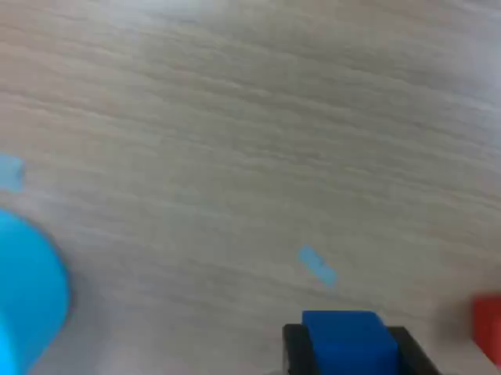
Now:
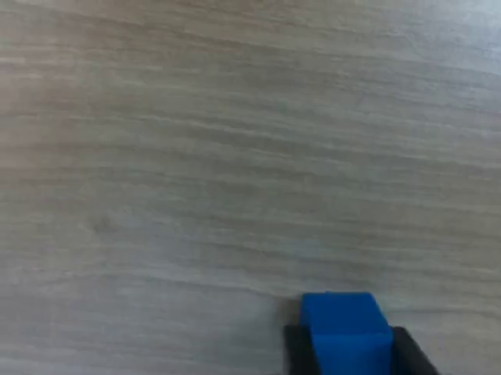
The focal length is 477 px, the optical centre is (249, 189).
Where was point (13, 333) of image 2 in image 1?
out of view
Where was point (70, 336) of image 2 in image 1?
out of view
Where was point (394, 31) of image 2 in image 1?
out of view
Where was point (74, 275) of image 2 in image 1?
out of view
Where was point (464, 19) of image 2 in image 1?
out of view
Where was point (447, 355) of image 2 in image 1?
out of view
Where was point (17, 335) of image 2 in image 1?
out of view
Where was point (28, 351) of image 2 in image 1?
out of view
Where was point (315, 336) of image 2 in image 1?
moved
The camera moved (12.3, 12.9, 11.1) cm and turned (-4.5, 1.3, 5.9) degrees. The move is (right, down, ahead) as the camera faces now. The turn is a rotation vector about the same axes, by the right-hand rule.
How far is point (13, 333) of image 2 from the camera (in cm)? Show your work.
Same point in image 1: out of view, so can't triangulate
Depth by eye ≈ 17.0 cm
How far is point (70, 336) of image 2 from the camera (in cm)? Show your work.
Same point in image 1: out of view, so can't triangulate
Depth by eye ≈ 17.1 cm
